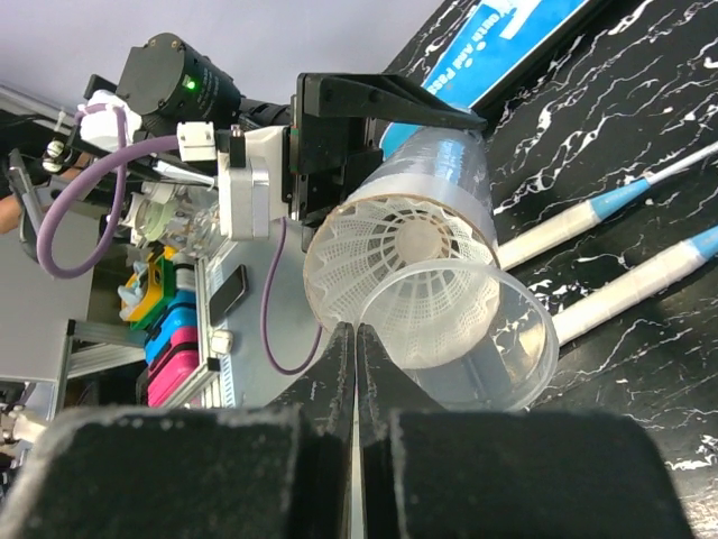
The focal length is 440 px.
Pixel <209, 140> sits 9.1 in from the camera.
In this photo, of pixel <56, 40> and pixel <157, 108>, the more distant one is pixel <56, 40>.
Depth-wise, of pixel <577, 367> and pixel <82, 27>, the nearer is pixel <577, 367>.
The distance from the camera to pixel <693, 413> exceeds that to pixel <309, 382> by 9.7 in.
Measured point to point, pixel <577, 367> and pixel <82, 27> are 30.5 in apart.
